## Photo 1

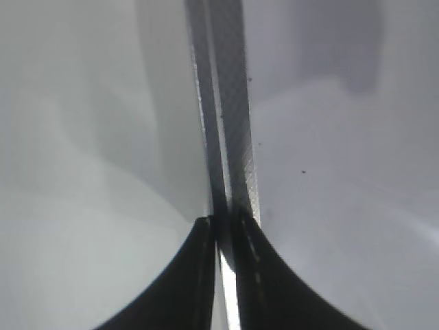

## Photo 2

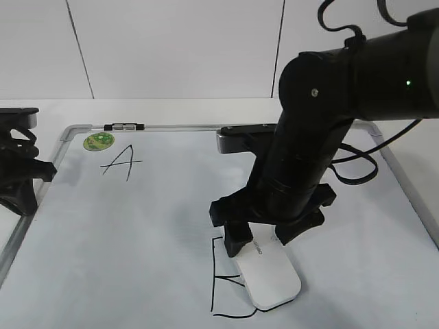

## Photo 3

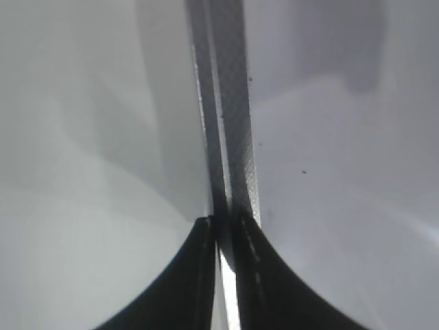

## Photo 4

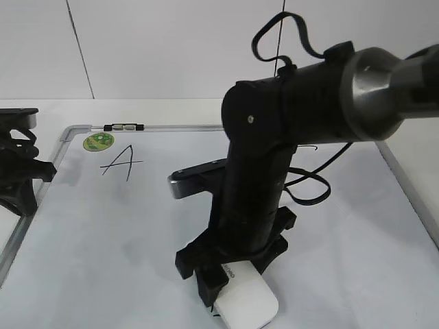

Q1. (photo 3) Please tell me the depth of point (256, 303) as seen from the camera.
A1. 7.1 centimeters.

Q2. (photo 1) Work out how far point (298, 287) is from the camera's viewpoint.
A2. 7.6 centimeters.

